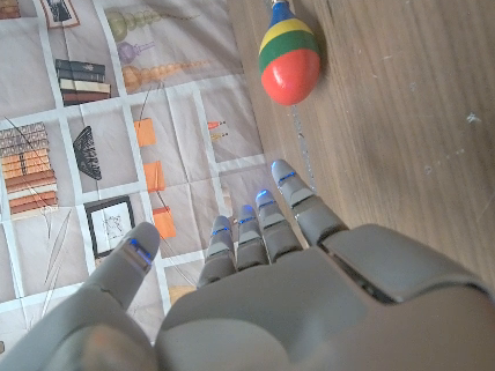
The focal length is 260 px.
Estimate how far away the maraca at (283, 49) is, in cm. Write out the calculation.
Real size: about 5.1 cm
Edges: (259, 49), (318, 49)
Size in the image = 318 - 259 = 59 px
Depth = focal length * real size / size in the image = 260 * 5.1 / 59 = 22.5 cm
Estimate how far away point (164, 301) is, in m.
0.558
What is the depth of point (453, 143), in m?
0.132
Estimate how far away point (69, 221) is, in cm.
55.3
